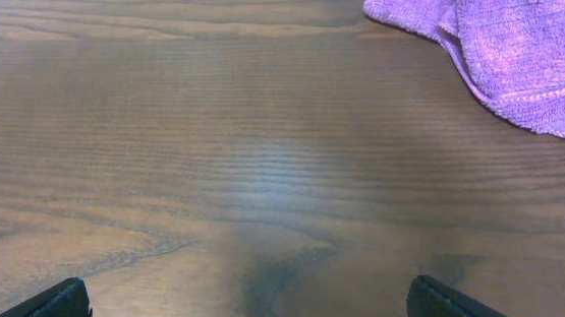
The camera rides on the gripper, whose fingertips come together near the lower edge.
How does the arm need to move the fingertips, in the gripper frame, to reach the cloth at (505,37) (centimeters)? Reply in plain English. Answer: Roughly 16.1 centimetres right, 6.9 centimetres up and 15.0 centimetres forward.
